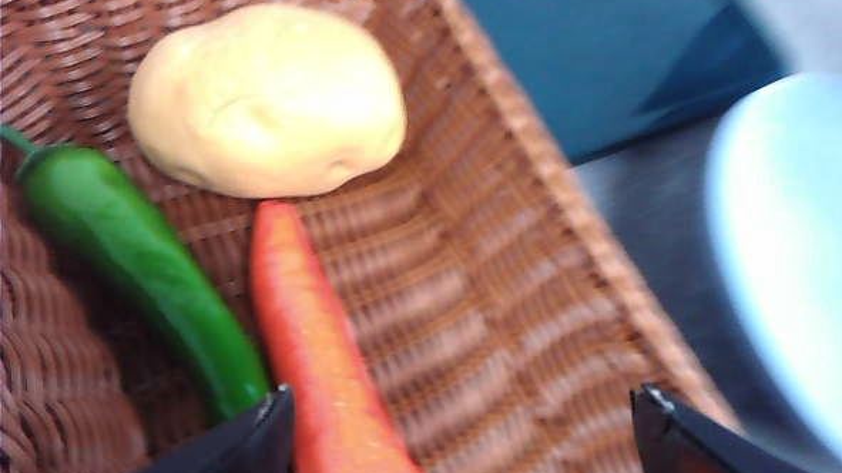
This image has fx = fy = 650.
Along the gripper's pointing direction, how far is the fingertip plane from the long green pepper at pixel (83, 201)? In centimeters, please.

9.6 cm

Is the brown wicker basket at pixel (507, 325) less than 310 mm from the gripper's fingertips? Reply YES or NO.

YES

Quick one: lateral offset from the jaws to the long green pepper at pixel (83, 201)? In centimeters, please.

12.2 cm left

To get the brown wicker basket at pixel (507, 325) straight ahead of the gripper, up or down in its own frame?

down

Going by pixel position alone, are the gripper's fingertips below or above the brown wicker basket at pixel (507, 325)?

below

